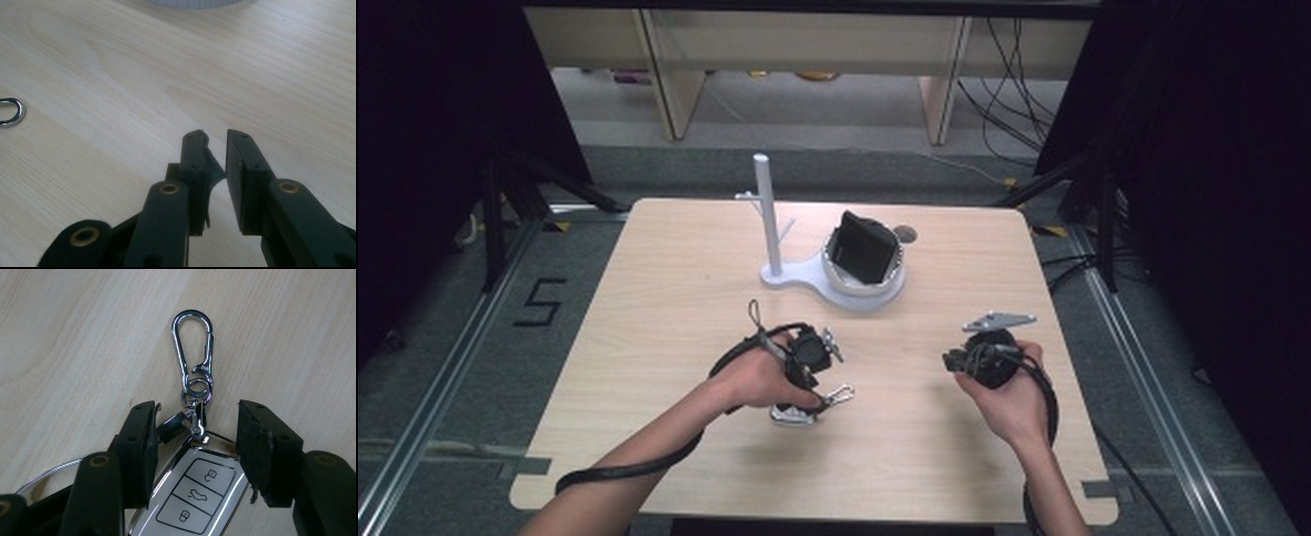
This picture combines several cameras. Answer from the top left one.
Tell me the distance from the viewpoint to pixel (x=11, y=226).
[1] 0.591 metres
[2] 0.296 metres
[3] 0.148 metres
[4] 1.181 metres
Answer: 3
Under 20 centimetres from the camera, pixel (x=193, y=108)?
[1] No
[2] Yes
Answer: 2
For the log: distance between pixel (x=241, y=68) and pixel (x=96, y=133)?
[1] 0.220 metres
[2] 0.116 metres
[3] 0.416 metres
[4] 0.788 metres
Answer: 2
